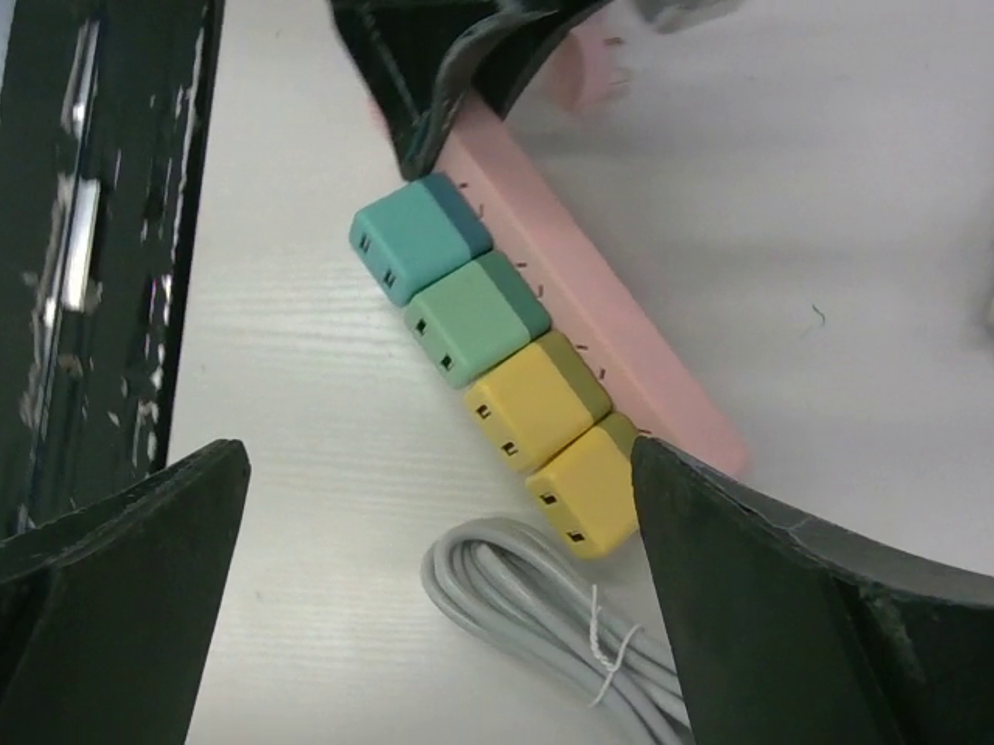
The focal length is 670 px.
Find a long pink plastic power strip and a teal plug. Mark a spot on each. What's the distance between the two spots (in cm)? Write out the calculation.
Long pink plastic power strip: at (657, 396), depth ≈ 25.8 cm
Teal plug: at (420, 236), depth ≈ 27.2 cm
Gap across the image ≈ 11.2 cm
Depth gap = 27.2 - 25.8 = 1.4 cm
Distance = √(gap across the image² + depth gap²) = √(11.2² + 1.4²) = 11.3 cm
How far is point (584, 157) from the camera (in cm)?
33.5
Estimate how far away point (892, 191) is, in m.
0.317
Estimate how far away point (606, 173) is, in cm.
33.3
